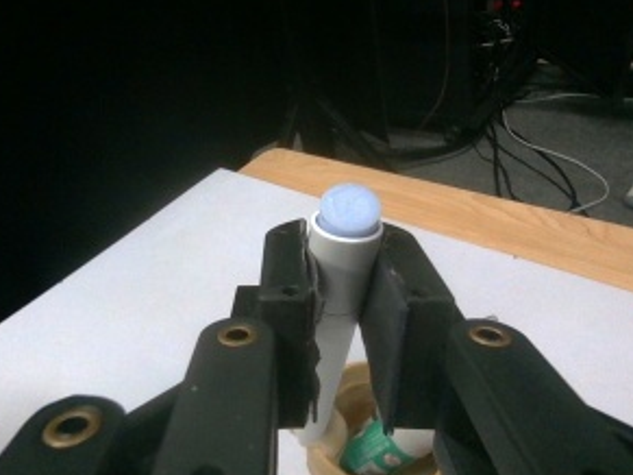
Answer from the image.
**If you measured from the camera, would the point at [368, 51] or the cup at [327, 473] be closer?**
Should be the cup at [327, 473].

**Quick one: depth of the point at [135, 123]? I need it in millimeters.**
It's 949 millimeters away.

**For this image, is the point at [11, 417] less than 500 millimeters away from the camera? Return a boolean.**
True

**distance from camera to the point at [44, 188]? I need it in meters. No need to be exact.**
I'd estimate 0.83 meters.

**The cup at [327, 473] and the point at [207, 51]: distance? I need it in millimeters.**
Best guess: 1014 millimeters.

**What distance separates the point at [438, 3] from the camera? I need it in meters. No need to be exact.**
It's 1.46 meters away.

